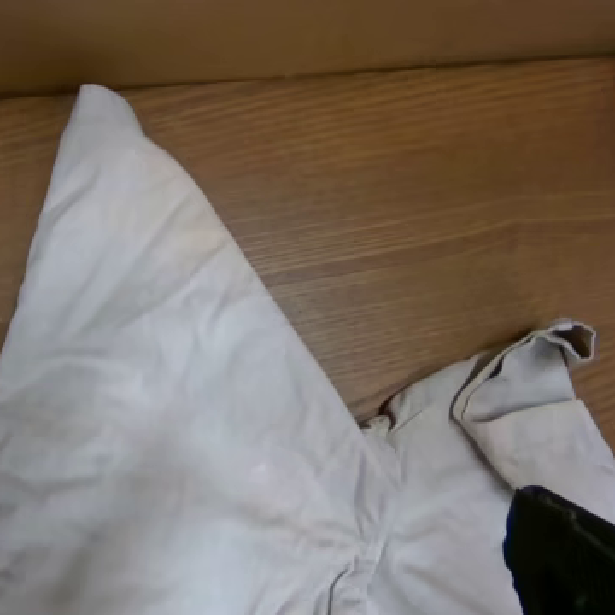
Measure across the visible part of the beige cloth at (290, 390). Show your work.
Physical span: about 44.4 cm
Opposite edges: (5, 346), (599, 439)
Apparent span = sqrt((599 - 5)^2 + (439 - 346)^2) = 601 px
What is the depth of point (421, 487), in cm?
40.2
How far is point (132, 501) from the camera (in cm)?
36.0
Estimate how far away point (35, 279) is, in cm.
35.8
